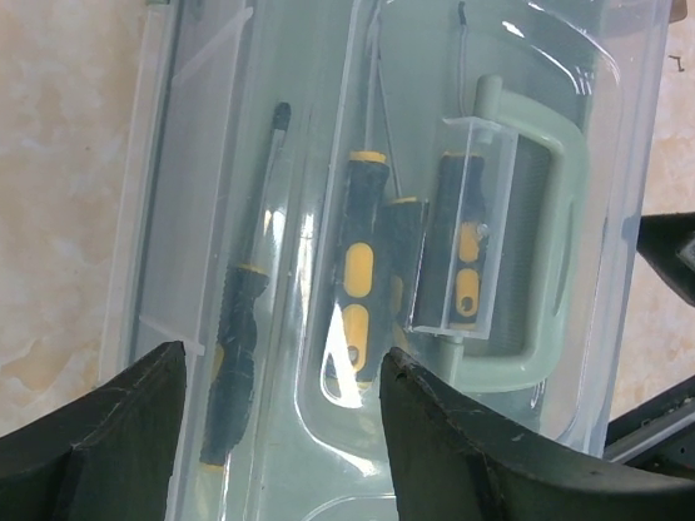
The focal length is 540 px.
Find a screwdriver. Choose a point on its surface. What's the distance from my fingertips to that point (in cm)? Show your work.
Where the fingertips would meet: at (278, 361), depth: about 14.9 cm
Screwdriver: at (231, 400), depth: about 19.3 cm
Ahead = object depth - fingertip depth = 19.3 - 14.9 = 4.4 cm
Right of the fingertips: about -1.7 cm
Down from the fingertips: about 2.0 cm
Distance = sqrt(ahead^2 + right^2 + down^2) = sqrt(4.4^2 + (-1.7)^2 + 2.0^2) = 5.1 cm
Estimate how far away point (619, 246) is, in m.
0.219
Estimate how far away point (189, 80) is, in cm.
21.7
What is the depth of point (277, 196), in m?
0.212
